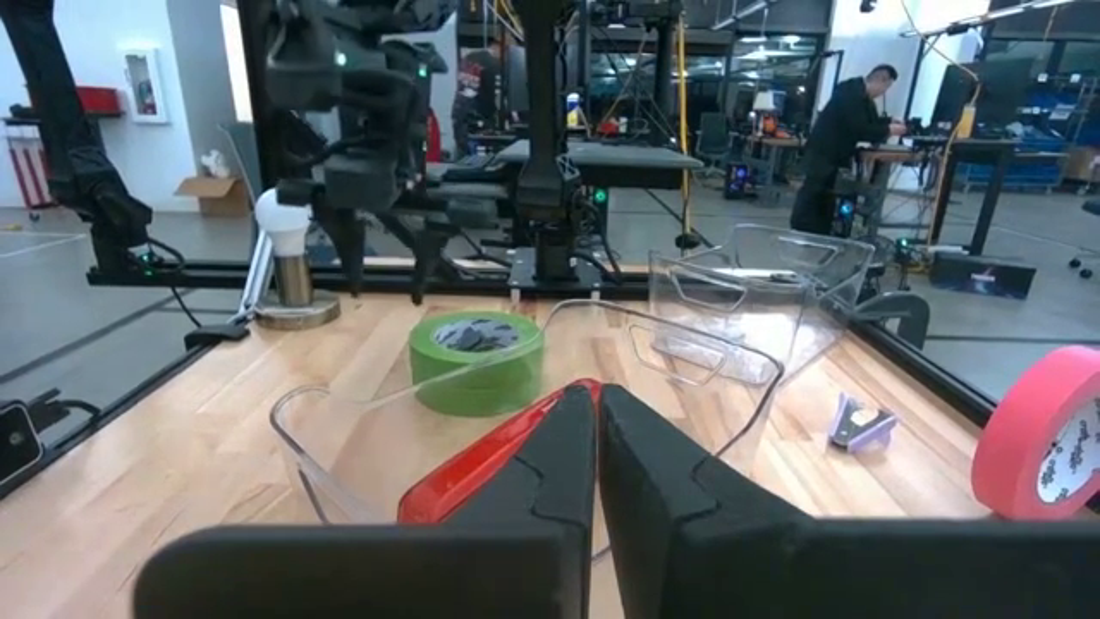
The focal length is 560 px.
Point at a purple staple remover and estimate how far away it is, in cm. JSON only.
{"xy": [856, 430], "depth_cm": 44.0}
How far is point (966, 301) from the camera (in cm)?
352.6
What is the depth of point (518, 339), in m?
0.50
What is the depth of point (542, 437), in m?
0.08
